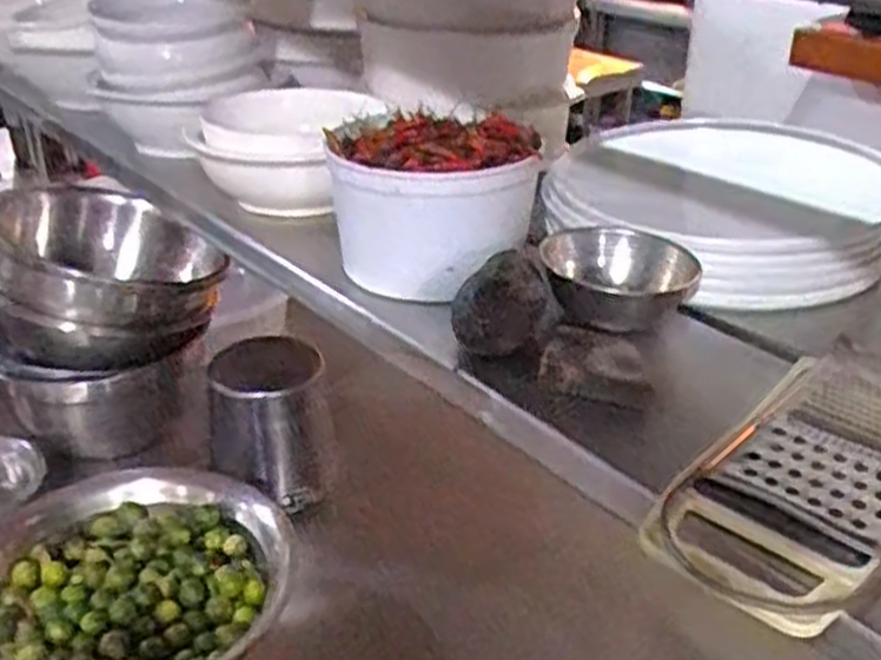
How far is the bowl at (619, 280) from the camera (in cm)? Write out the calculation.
Opposite edges: (543, 273), (702, 273)
Real size ≈ 11.5 cm
Size in the image = 702 - 543 = 159 px
Focal length ≈ 940 px
Distance from the camera = focal length * real size / size in the image = 940 * 11.5 / 159 = 68.0 cm
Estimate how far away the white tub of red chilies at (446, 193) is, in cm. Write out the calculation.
Opposite edges: (325, 148), (543, 148)
Real size ≈ 17.4 cm
Size in the image = 543 - 325 = 218 px
Distance from the camera = focal length * real size / size in the image = 940 * 17.4 / 218 = 75.0 cm
